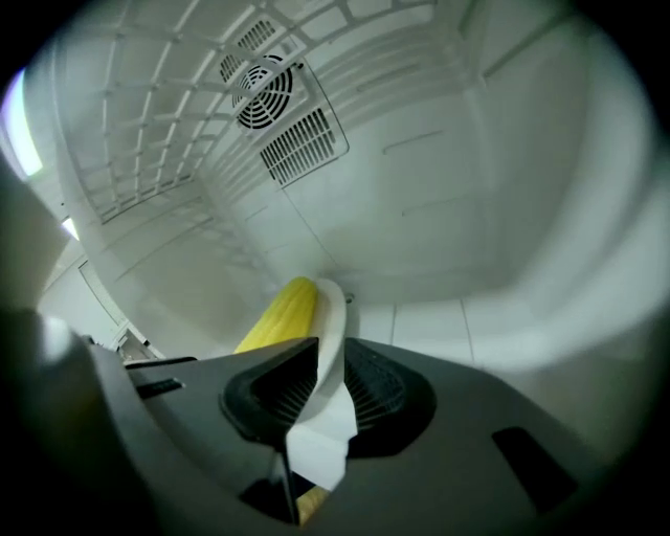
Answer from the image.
the point at (231, 163)-the point at (395, 343) closer to camera: point at (395, 343)
farther one between the point at (230, 249) and the point at (429, 240): point at (230, 249)
the point at (253, 287) distance to camera (cm): 26.9
spatial distance the point at (354, 131) to the point at (231, 163) (cm): 16.8
nearer item, the point at (369, 213) vs the point at (354, 131): point at (354, 131)
